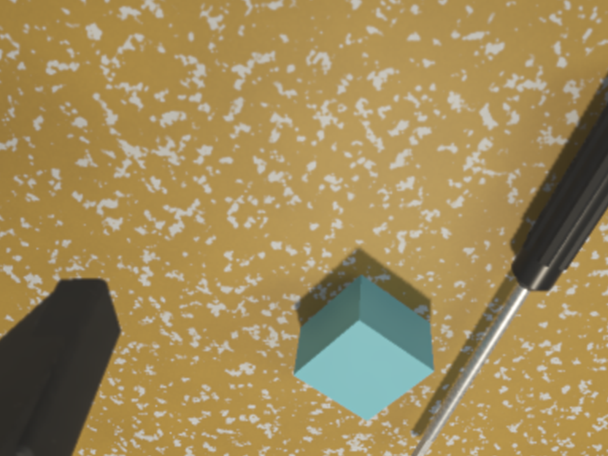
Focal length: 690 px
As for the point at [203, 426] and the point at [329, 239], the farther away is the point at [203, 426].
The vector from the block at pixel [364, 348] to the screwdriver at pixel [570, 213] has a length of 2.3 in.
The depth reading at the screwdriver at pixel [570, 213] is 5.8 in.
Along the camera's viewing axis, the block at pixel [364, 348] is 6.6 in out.
